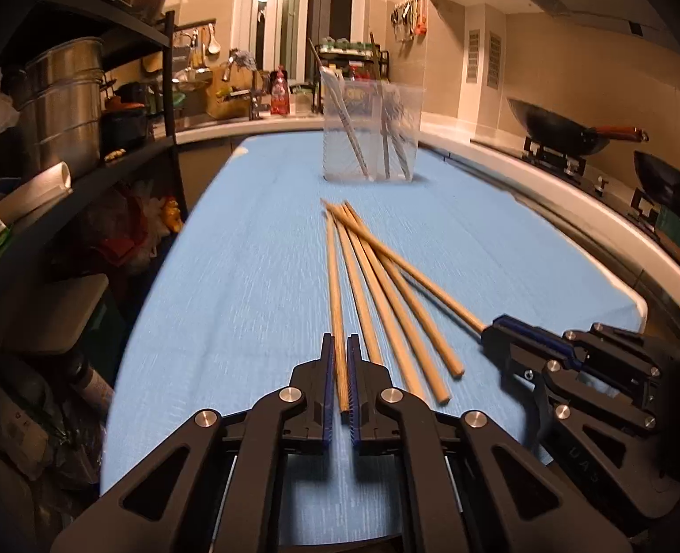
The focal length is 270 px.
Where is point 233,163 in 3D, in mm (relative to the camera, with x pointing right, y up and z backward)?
(-213, 224, -481)

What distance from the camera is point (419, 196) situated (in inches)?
13.73

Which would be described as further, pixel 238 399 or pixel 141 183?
pixel 141 183

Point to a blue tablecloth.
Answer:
(253, 295)

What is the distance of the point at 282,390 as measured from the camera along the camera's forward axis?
8.0 centimetres

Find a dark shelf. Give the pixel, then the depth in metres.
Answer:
(134, 158), 0.463 metres

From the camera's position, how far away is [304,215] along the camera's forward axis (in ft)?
0.91

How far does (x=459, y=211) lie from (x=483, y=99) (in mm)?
1060

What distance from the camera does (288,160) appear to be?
0.49 metres

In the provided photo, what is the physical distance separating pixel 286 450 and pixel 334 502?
40 millimetres

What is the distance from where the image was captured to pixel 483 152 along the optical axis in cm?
50.9

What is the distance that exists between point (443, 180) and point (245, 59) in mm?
1121

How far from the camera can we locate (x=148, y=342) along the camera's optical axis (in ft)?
0.44

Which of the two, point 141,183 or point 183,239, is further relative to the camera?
point 141,183

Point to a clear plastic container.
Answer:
[370, 132]

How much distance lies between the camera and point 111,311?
428mm

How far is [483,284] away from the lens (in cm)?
19.3

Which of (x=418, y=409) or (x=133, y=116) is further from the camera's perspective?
(x=133, y=116)

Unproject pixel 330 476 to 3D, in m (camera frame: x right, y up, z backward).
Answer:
(-0.004, -0.080, -0.087)

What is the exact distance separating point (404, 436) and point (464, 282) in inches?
6.25
